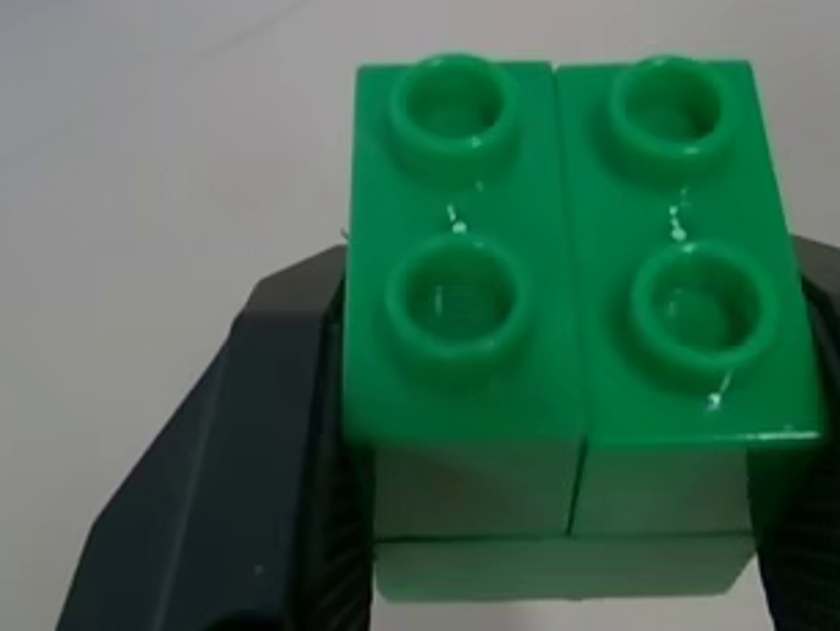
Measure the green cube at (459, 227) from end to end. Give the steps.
Physical size ≈ 3.6 cm
Edges: (455, 55), (468, 535)
Size in pixels = √((468 - 455)² + (535 - 55)²) = 480 px
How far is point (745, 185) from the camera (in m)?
0.080
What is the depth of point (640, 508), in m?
0.078
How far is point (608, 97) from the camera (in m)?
0.081
